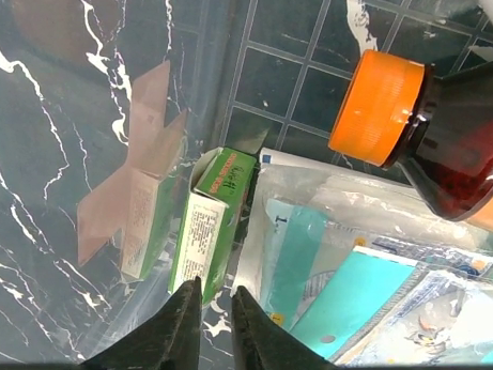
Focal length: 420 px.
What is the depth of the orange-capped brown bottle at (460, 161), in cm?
10.1
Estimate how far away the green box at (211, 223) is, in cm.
16.3
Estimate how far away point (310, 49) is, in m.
0.135
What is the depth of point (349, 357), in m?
0.146
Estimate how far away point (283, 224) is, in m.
0.145
